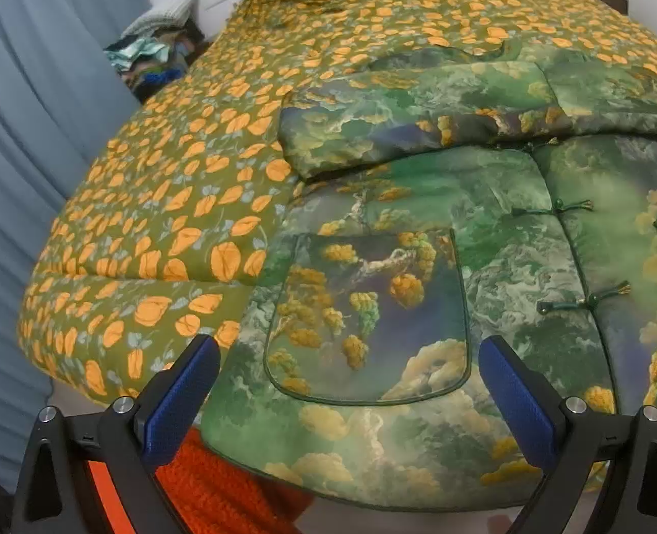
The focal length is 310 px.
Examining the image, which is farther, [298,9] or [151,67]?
[151,67]

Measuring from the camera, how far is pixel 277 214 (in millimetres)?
354

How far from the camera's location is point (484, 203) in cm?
25.6

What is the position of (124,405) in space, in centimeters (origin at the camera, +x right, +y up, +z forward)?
(-5.7, -3.9, 6.7)

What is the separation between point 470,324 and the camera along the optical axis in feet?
0.655

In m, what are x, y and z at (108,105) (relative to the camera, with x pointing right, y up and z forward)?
(-1.190, 0.826, 1.196)

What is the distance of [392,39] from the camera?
0.550m

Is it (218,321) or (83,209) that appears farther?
(83,209)

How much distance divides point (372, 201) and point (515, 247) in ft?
0.458

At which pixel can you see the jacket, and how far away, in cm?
(452, 268), 23.1 cm

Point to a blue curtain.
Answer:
[21, 90]

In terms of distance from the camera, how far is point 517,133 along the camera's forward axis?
0.909 ft

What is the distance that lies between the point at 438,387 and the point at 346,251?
138 millimetres

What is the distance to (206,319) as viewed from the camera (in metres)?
0.290

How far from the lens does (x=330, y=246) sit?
0.908 ft

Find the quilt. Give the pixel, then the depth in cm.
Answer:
(188, 177), 47.6 cm

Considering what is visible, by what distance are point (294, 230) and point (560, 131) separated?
32.0 centimetres

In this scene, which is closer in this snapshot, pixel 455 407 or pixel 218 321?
pixel 455 407

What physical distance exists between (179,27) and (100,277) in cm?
200.1

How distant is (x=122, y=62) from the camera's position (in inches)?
48.88
